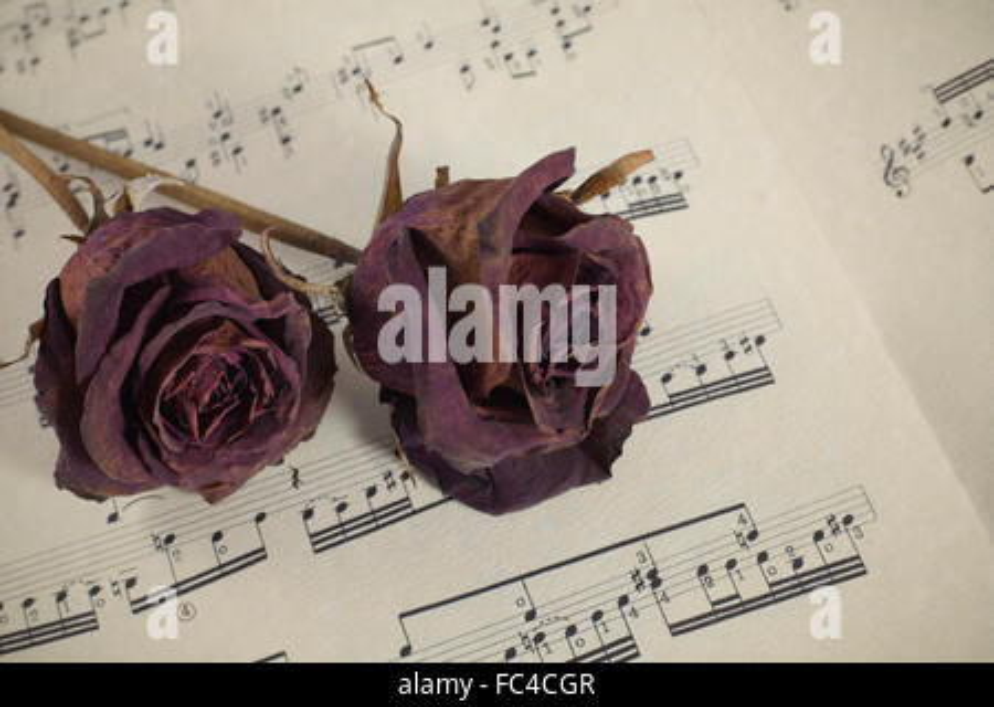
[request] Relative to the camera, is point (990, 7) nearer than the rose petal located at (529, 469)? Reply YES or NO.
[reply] NO
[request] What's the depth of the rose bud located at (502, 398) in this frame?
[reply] About 7in
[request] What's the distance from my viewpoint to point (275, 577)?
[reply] About 9in
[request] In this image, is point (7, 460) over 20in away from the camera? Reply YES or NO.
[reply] NO
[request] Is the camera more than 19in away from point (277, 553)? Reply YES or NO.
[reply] NO
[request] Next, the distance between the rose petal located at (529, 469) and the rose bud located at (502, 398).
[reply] About 1in
